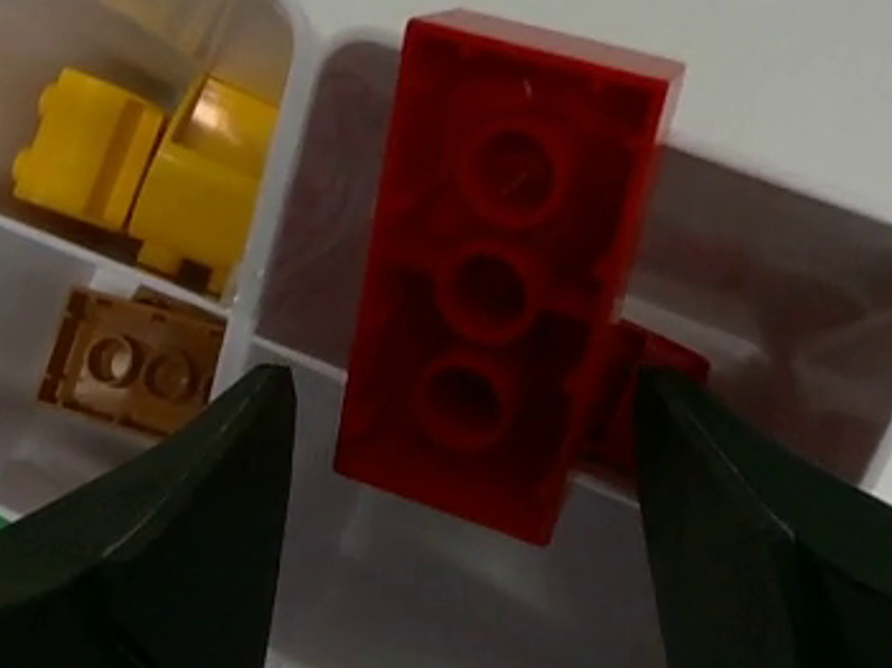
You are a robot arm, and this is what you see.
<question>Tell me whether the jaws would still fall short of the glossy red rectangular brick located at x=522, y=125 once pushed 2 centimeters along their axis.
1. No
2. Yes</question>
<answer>1</answer>
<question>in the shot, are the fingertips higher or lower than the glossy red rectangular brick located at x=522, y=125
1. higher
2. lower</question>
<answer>2</answer>
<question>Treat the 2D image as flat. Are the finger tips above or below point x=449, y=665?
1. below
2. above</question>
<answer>2</answer>
